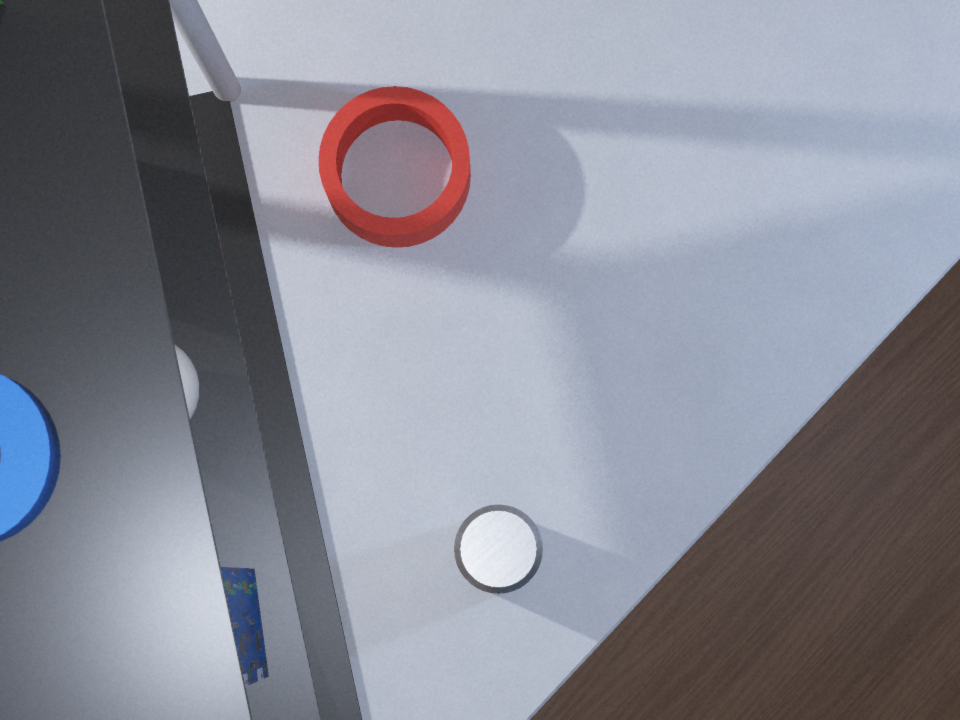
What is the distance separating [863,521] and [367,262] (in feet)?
2.542

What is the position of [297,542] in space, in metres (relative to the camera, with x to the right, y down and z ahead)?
(-0.120, 0.120, 1.287)

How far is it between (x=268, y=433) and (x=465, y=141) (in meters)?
0.233

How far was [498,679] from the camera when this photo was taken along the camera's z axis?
4.203 feet

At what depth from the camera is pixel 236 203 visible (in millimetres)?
1312

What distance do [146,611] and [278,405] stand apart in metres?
0.544

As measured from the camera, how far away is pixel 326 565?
1.285m

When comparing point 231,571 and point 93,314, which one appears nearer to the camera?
point 93,314

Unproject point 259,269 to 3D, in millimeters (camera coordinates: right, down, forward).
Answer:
(-148, -61, 1307)

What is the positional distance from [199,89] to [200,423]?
1.214 ft

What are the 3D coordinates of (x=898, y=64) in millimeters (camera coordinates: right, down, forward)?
(285, -201, 1326)

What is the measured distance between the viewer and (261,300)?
51.38 inches

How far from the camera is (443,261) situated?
1313mm

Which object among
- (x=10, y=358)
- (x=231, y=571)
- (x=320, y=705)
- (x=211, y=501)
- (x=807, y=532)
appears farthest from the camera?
(x=807, y=532)

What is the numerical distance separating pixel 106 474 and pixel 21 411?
0.138 feet

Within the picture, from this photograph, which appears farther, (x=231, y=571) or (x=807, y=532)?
(x=807, y=532)

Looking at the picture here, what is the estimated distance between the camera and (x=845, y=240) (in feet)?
4.307

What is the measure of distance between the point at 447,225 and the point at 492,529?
0.244 meters

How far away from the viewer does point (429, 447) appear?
1.299 metres

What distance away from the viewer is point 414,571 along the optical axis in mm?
1289

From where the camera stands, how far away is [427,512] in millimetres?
1294

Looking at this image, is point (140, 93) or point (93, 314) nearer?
point (93, 314)

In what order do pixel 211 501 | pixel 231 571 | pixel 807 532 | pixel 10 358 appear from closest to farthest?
1. pixel 10 358
2. pixel 231 571
3. pixel 211 501
4. pixel 807 532
